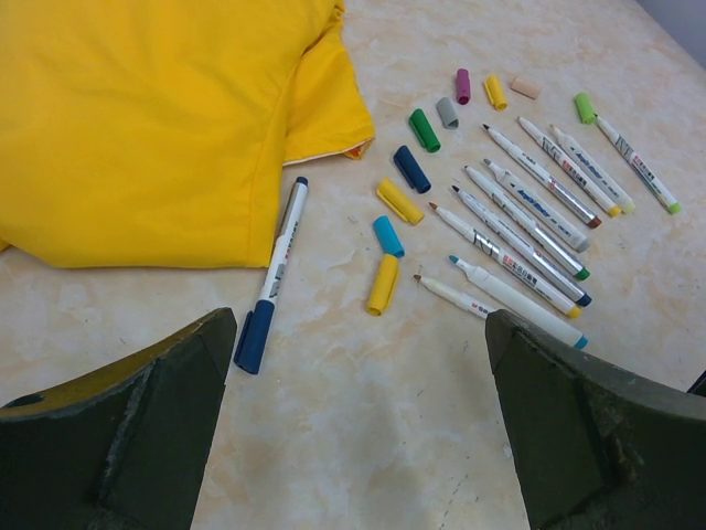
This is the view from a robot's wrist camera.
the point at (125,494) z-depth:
0.082 m.
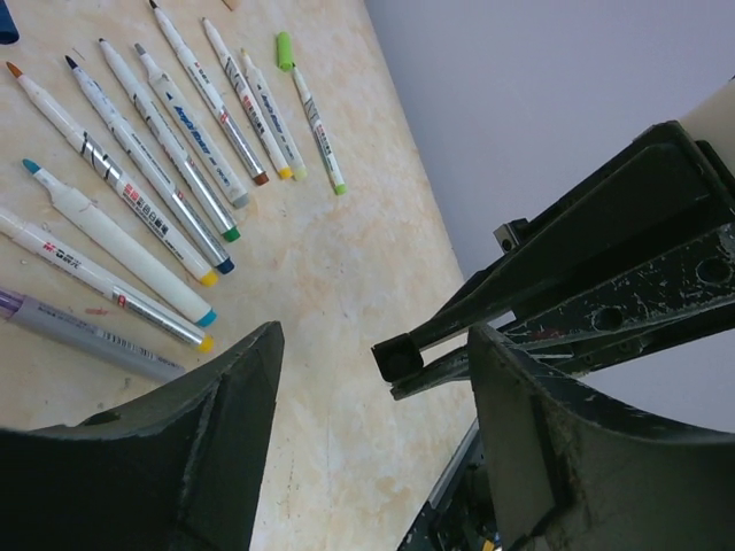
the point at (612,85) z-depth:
0.613 m.
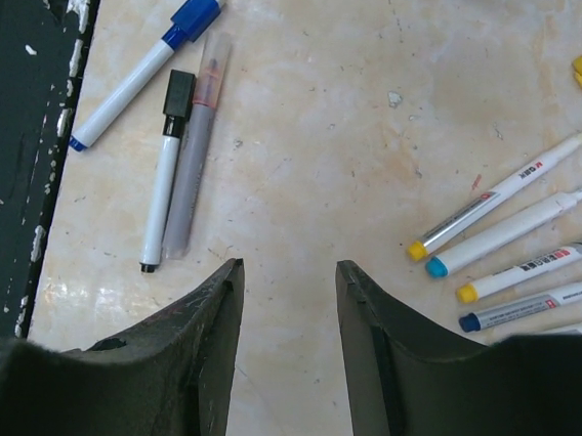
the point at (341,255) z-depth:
0.224 m.
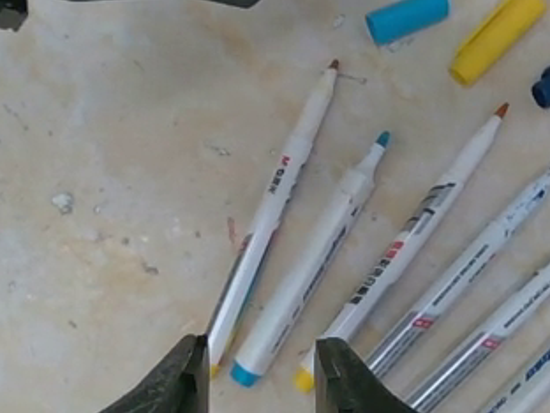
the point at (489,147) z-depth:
0.267 m.
